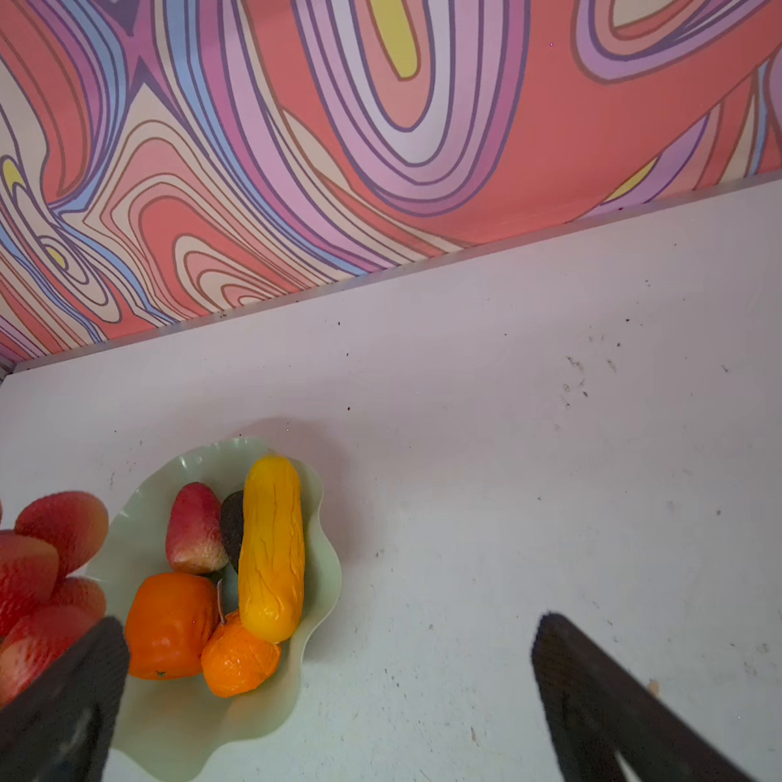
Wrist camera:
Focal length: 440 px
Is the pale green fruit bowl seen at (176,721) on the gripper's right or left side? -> Should be left.
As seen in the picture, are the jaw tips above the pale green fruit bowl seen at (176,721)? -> Yes.
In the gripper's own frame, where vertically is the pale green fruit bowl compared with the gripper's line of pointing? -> I'd say 24.5 centimetres down.
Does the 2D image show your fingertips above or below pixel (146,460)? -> In the 2D image, the fingertips are below pixel (146,460).
